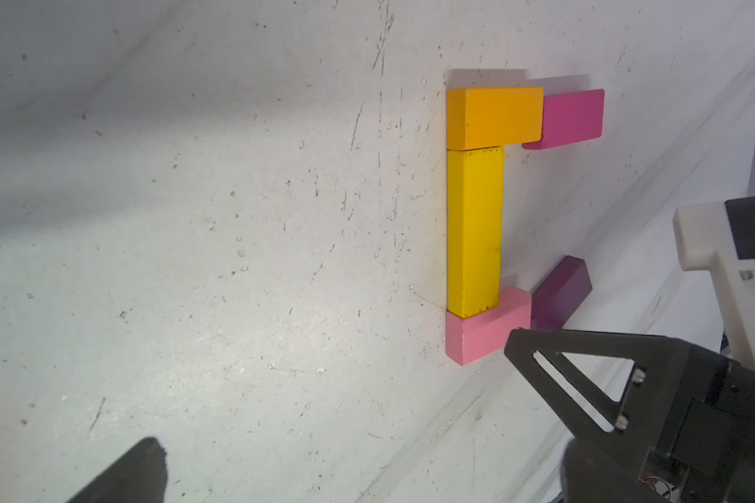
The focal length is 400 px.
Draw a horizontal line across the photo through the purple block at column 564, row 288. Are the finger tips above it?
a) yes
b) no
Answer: b
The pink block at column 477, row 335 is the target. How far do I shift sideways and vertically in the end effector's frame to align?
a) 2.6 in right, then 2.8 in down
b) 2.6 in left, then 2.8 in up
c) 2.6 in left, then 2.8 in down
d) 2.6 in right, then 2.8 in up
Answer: a
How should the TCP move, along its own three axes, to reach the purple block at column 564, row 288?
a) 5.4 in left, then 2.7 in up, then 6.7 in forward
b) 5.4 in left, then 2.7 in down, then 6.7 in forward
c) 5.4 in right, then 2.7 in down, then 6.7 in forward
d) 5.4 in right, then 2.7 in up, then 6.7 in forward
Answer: c
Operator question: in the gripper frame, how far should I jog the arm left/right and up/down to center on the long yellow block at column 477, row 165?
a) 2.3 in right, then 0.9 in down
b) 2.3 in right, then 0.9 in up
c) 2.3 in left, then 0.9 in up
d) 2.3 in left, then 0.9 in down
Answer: b
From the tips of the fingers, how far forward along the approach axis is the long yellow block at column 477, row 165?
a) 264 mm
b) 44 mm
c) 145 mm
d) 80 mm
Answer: c
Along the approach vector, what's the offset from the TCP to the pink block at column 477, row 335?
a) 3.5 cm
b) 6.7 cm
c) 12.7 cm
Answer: c
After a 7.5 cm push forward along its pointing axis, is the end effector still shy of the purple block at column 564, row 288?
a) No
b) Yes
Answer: b
